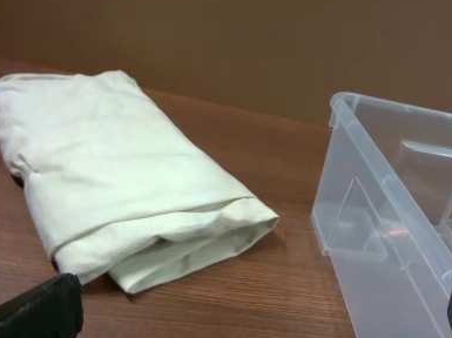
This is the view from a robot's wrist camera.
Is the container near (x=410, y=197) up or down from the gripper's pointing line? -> down
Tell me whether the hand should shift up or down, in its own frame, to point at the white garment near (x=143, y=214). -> down
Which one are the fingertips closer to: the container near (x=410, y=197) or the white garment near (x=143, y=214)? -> the container
